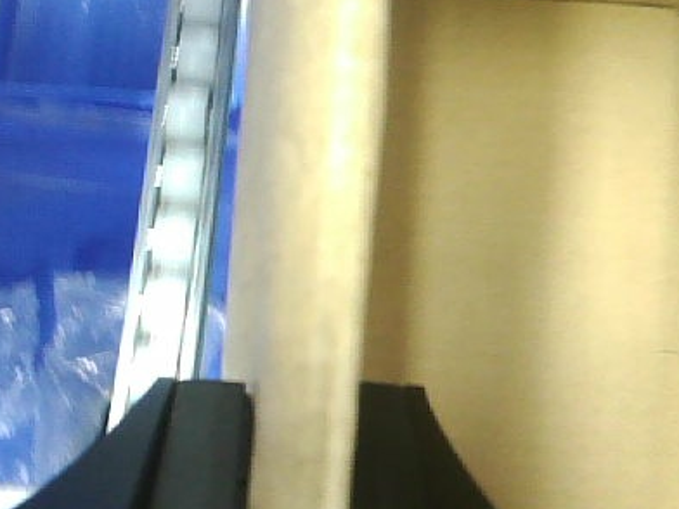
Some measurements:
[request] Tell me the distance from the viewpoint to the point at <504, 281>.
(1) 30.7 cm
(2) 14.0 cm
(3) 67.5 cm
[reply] 1
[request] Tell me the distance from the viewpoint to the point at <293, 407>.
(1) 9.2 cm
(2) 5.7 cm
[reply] 1
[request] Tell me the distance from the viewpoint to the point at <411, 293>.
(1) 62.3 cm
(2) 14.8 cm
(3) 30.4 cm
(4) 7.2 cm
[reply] 3
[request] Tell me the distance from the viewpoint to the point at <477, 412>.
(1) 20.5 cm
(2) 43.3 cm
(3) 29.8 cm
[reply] 3
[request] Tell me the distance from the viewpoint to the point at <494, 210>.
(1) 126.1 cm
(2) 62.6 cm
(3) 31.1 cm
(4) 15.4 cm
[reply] 3
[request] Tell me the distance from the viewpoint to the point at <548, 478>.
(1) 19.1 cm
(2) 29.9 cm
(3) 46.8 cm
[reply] 2
